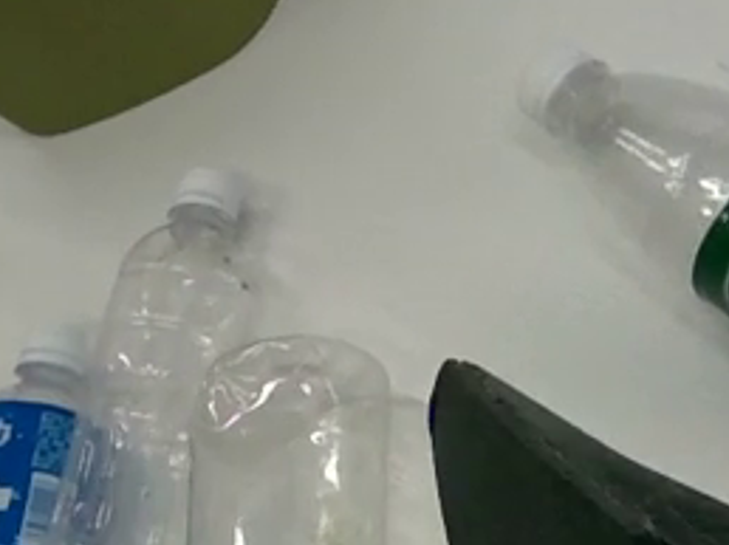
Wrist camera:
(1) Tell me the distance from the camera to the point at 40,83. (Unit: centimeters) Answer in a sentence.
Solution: From the viewpoint of this photo, the point at 40,83 is 58.0 centimetres away.
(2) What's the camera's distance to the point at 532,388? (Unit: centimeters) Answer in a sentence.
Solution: The point at 532,388 lies at roughly 43.7 centimetres from the camera.
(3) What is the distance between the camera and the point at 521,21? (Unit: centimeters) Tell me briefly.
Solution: The depth of the point at 521,21 is 51.2 centimetres.
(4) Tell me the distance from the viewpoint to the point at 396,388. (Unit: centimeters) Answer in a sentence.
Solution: The camera is separated from the point at 396,388 by 46.2 centimetres.
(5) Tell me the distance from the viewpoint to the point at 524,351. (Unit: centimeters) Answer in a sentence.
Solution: In this image, the depth of the point at 524,351 is roughly 44.4 centimetres.
